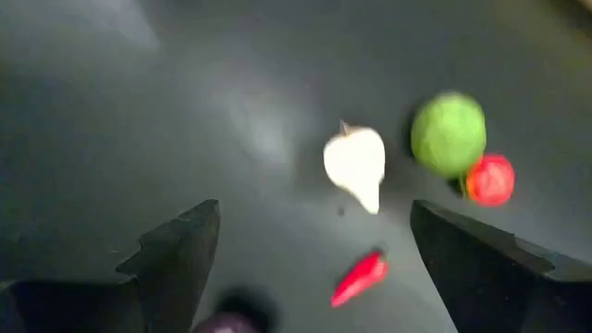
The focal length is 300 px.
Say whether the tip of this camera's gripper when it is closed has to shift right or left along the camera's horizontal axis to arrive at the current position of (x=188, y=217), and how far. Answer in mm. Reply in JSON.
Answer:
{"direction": "left", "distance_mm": 42}

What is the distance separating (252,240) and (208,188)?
0.060 metres

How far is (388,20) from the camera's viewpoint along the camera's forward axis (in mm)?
225

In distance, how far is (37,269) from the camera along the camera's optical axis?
317mm

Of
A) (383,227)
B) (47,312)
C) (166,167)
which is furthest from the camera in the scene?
(166,167)

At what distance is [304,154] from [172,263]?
18.1 cm

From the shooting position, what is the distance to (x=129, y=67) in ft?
0.899

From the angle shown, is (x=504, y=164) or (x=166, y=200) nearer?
(x=504, y=164)

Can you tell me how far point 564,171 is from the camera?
0.208 meters

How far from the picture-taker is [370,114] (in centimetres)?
23.3

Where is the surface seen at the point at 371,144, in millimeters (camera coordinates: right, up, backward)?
(52, 13, -202)

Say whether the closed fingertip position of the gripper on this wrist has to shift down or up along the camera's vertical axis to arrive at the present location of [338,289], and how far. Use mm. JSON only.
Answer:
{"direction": "down", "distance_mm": 80}

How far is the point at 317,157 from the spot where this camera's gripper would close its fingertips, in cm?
13.7

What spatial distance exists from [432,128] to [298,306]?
0.593 ft

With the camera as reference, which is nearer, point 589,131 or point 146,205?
point 589,131

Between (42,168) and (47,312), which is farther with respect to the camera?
(42,168)

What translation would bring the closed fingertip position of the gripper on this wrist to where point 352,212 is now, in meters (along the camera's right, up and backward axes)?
(0.037, -0.020, -0.132)

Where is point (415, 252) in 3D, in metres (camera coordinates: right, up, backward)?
(0.095, -0.069, -0.234)

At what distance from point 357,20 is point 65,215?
333 millimetres

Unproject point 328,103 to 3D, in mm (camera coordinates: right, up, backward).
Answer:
(28, 48, -239)

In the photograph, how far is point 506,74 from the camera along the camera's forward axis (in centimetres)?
21.2

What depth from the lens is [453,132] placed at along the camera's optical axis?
0.184m

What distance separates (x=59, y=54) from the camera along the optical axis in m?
0.289

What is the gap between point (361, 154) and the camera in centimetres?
20.2

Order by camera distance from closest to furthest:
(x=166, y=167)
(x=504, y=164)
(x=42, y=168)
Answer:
1. (x=504, y=164)
2. (x=166, y=167)
3. (x=42, y=168)

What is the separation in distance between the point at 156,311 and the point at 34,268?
36.0 centimetres

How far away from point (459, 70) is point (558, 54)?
0.063 m
